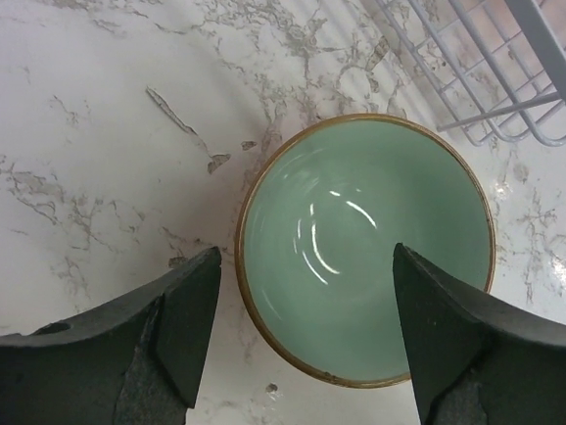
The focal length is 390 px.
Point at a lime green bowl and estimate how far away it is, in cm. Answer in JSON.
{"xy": [361, 183], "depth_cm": 19.9}
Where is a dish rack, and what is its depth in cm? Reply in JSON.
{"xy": [541, 58], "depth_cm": 15.1}
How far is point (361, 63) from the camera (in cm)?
25.0
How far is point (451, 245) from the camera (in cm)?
19.0
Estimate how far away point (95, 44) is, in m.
0.212
